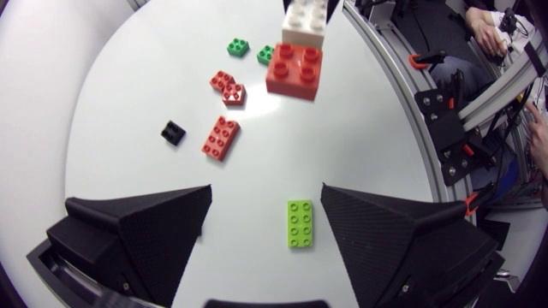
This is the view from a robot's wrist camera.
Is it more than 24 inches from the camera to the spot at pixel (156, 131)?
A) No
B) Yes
A

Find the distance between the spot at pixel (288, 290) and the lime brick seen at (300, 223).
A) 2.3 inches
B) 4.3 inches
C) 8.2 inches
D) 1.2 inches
B

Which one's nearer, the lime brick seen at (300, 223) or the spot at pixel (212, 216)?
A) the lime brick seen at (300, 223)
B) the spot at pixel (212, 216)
A

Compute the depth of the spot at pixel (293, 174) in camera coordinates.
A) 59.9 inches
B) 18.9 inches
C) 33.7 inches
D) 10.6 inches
D

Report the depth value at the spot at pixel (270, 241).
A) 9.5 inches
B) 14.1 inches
A

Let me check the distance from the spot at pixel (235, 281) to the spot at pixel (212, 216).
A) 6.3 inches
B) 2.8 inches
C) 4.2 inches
C

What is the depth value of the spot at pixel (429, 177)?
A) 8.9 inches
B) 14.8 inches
A

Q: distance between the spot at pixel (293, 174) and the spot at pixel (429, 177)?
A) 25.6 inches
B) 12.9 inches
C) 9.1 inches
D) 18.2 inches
C

